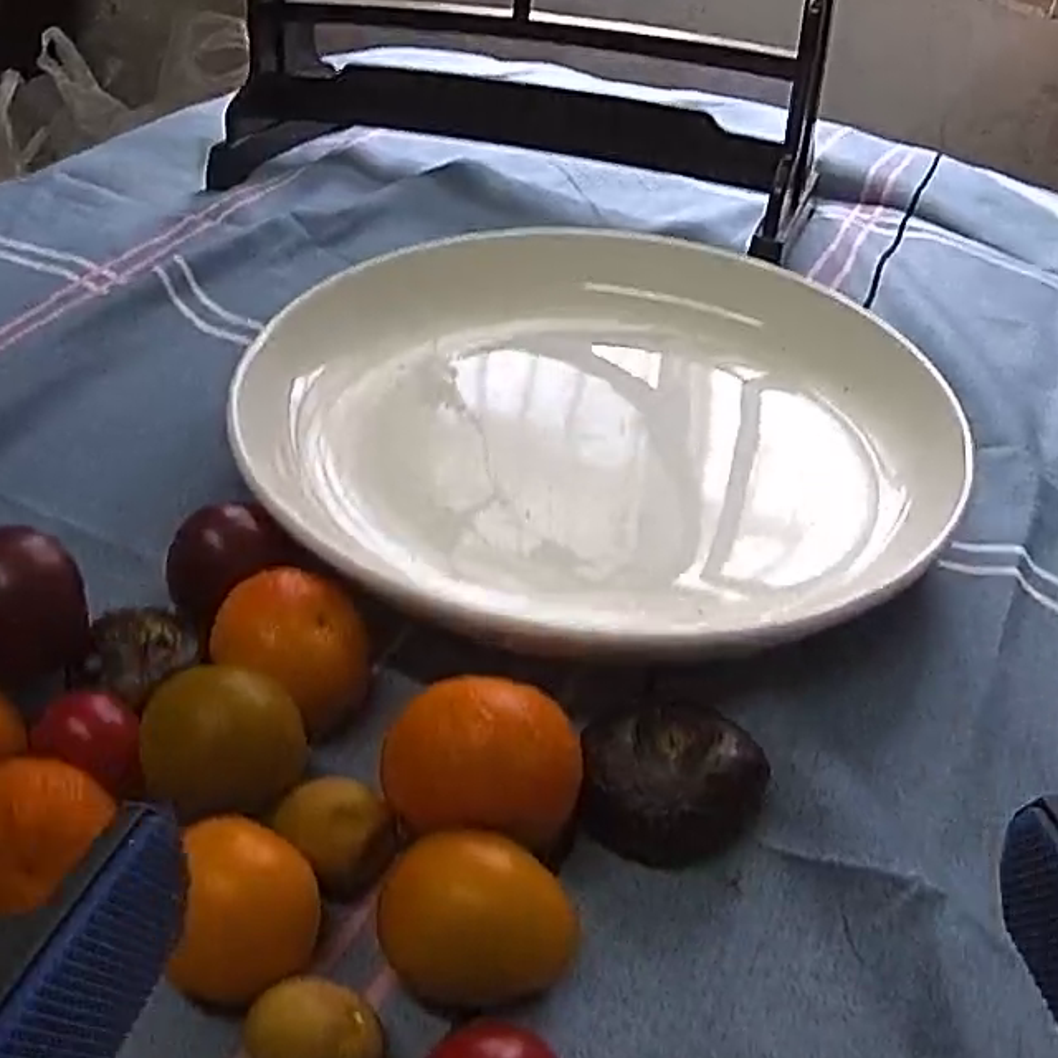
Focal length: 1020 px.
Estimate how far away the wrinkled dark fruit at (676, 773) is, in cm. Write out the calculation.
Real span: about 4.1 cm
Edge pixels: (675, 869), (678, 702)
Span in pixels = sqrt((678 - 675)^2 + (869 - 702)^2) = 167 px
Distance = focal length * real span / span in pixels = 1020 * 4.1 / 167 = 25.0 cm
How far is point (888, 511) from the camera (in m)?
0.34
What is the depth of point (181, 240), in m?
0.50
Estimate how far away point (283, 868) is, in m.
0.19
